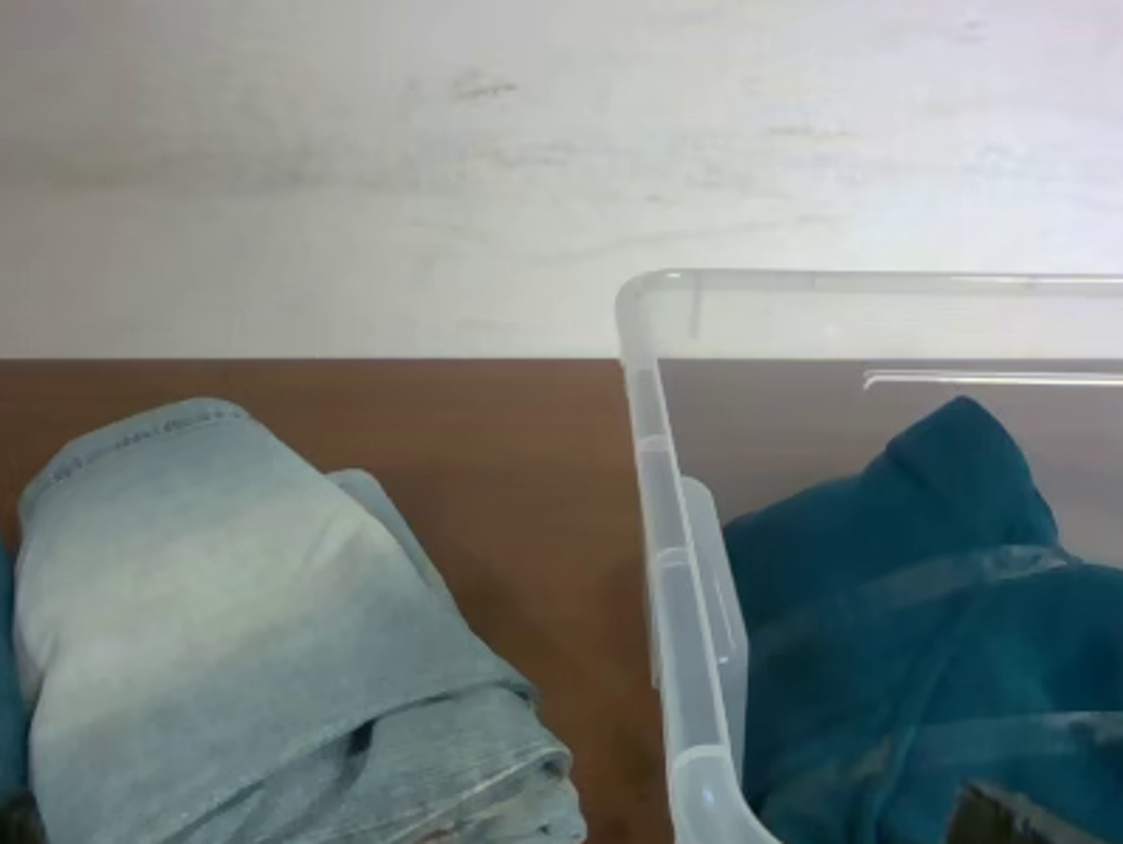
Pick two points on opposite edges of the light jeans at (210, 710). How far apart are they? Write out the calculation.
Physical size ≈ 15.0 cm
Opposite edges: (31, 736), (509, 668)
Apparent size = sqrt((509 - 31)^2 + (736 - 668)^2) = 483 px
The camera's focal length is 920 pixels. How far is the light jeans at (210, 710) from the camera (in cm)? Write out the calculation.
Distance from the camera = focal length * physical size / apparent size = 920 * 15.0 / 483 = 28.6 cm
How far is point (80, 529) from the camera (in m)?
0.355
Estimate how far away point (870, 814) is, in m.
0.226
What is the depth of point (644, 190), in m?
0.565
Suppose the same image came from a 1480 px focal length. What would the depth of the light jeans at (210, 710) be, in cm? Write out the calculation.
Distance from the camera = focal length * physical size / apparent size = 1480 * 15.0 / 483 = 46.0 cm
